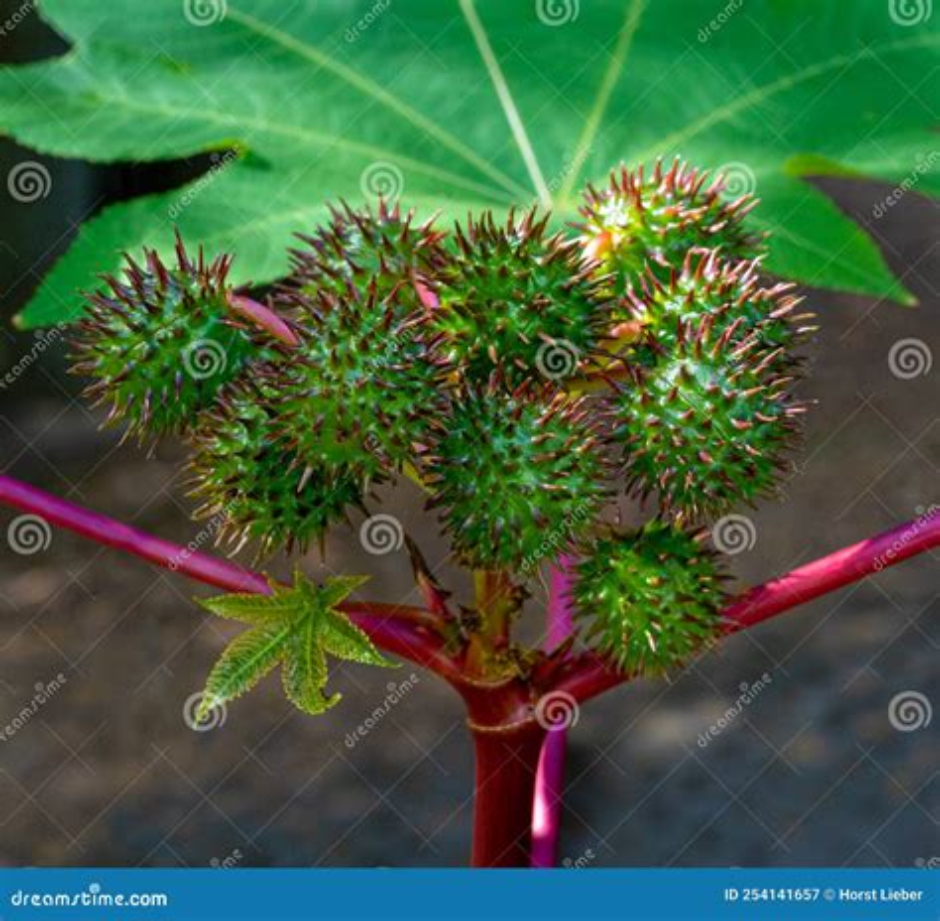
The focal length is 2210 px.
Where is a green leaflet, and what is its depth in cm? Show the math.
Position in the image: (288, 642)
Edge pixels: (207, 679), (350, 620)
Apparent span = sqrt((350 - 207)**2 + (679 - 620)**2) = 155 px
Actual span ~ 2.0 cm
Distance from the camera = focal length * actual span / apparent span = 2210 * 2.0 / 155 = 28.5 cm
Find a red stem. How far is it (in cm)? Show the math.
Position in the image: (556, 735)
Edge pixels: (544, 866), (564, 556)
Apparent span = sqrt((564 - 544)**2 + (866 - 556)**2) = 311 px
Actual span ~ 4.6 cm
Distance from the camera = focal length * actual span / apparent span = 2210 * 4.6 / 311 = 32.7 cm
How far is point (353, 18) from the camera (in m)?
0.360
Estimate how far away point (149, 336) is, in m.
0.297
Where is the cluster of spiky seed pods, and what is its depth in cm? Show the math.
Position in the image: (488, 388)
Edge pixels: (78, 364), (798, 411)
Apparent span = sqrt((798 - 78)**2 + (411 - 364)**2) = 722 px
Actual span ~ 9.5 cm
Distance from the camera = focal length * actual span / apparent span = 2210 * 9.5 / 722 = 29.1 cm
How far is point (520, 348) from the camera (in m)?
0.291
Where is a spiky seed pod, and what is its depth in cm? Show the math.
Position in the image: (163, 342)
Edge pixels: (112, 421), (221, 257)
Apparent span = sqrt((221 - 112)**2 + (421 - 257)**2) = 197 px
Actual span ~ 2.7 cm
Distance from the camera = focal length * actual span / apparent span = 2210 * 2.7 / 197 = 30.3 cm
